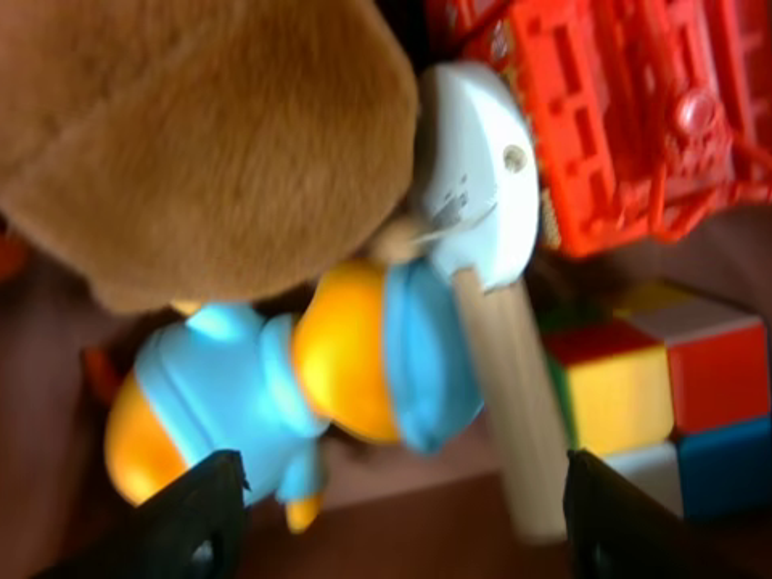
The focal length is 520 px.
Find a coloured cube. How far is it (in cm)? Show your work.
Location: (611, 361)
Edges: (599, 325), (630, 448)
Span in pixels = √((630 − 599)² + (448 − 325)²) = 127 px
Actual span ≈ 3.1 cm
Depth = focal length × actual span ÷ span in pixels = 520 × 3.1 ÷ 127 = 12.7 cm
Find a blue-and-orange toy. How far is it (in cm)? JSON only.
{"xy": [243, 380], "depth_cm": 12.7}
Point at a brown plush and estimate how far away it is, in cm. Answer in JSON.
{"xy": [179, 131], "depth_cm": 7.2}
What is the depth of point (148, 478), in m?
0.127
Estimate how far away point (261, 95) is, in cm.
7.4
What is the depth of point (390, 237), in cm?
11.9
